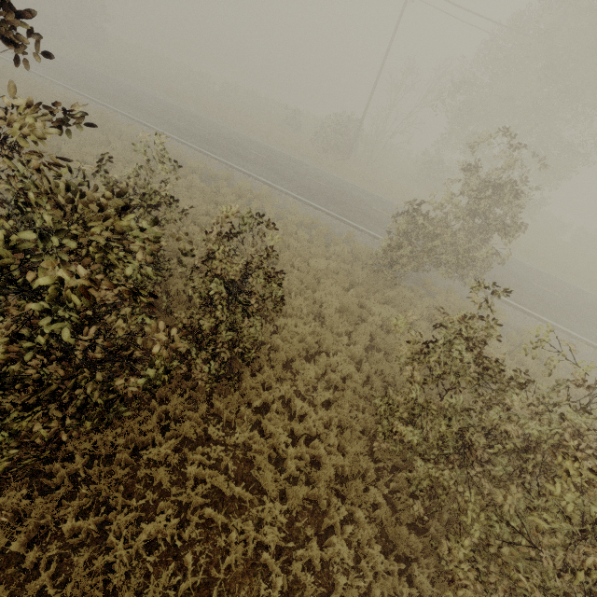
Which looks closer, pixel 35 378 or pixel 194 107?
pixel 35 378

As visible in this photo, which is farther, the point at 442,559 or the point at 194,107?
the point at 194,107

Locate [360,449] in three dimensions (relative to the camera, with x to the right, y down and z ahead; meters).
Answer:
(1.32, 3.21, 6.35)

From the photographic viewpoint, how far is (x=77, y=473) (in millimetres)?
5176

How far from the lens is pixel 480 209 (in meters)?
10.2

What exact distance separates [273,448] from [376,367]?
3553mm

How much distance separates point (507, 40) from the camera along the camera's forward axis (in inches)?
757

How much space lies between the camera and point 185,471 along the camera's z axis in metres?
5.62

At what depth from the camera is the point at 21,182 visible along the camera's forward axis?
310 cm

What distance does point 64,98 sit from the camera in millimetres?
18531

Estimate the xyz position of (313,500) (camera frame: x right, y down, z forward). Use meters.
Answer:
(0.30, 3.96, 5.85)

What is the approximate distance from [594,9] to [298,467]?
24.6m

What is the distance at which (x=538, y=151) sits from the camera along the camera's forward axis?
21.2m

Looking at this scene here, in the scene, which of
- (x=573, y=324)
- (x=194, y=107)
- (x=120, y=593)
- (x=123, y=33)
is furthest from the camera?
(x=123, y=33)

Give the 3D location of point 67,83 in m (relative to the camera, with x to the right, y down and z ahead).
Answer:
(-17.23, -16.05, 22.28)

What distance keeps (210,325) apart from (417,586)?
233 inches

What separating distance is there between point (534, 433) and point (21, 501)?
7.81m

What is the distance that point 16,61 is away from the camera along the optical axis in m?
2.63

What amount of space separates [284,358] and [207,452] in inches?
115

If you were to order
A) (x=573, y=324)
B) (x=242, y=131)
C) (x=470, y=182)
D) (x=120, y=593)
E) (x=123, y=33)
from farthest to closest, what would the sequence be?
(x=123, y=33), (x=242, y=131), (x=573, y=324), (x=470, y=182), (x=120, y=593)

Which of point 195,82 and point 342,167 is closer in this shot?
point 342,167

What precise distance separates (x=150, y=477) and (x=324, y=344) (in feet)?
17.1
